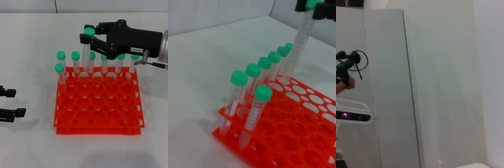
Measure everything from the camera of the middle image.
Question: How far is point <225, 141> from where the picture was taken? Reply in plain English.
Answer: Point <225, 141> has a depth from the camera of 320 mm.

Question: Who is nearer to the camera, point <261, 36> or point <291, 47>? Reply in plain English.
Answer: Depth-wise, of point <261, 36> and point <291, 47>, the nearer is point <291, 47>.

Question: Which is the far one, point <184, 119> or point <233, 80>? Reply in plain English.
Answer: Comparing point <184, 119> with point <233, 80>, the object at greater depth is point <184, 119>.

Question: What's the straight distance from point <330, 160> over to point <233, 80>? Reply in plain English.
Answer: Measured in 3D, the distance from point <330, 160> to point <233, 80> is 182 mm.

